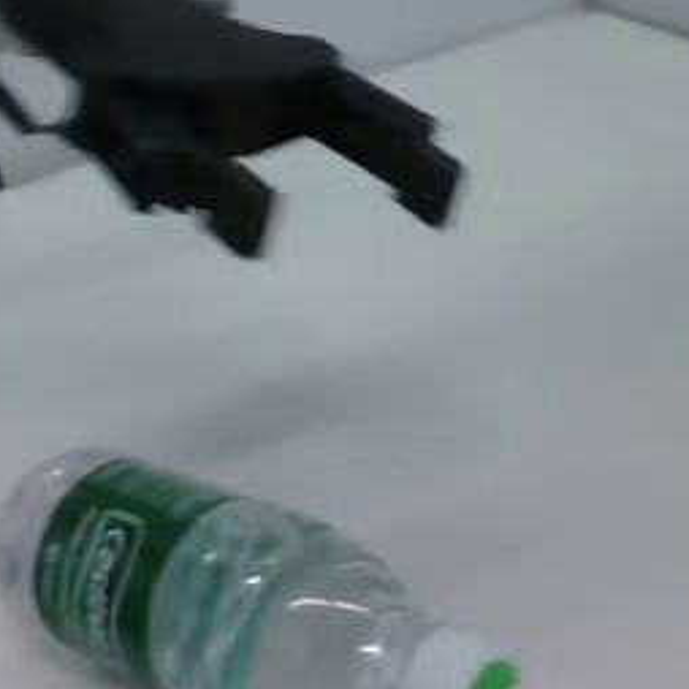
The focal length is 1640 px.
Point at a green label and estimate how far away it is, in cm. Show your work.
Pixel: (112, 538)
Edges: (81, 651), (156, 471)
Apparent size = √((156 - 81)² + (651 - 471)²) = 195 px
Actual size ≈ 5.4 cm
Depth = focal length × actual size / apparent size = 1640 × 5.4 / 195 = 45.4 cm
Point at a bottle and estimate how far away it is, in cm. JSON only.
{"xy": [221, 600], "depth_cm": 44.0}
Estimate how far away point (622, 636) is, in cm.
47.3
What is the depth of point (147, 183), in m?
0.473
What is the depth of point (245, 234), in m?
0.470
